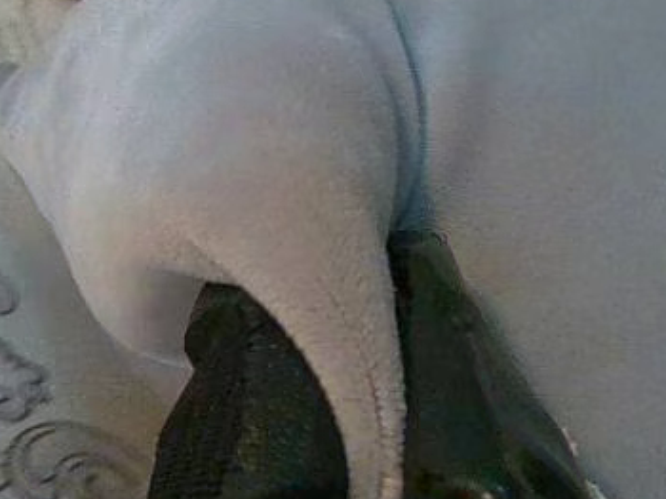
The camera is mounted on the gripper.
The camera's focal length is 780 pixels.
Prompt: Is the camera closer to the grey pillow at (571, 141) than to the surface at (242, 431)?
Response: No

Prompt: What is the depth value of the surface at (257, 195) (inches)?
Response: 3.0 inches

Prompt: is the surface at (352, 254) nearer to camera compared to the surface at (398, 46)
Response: Yes

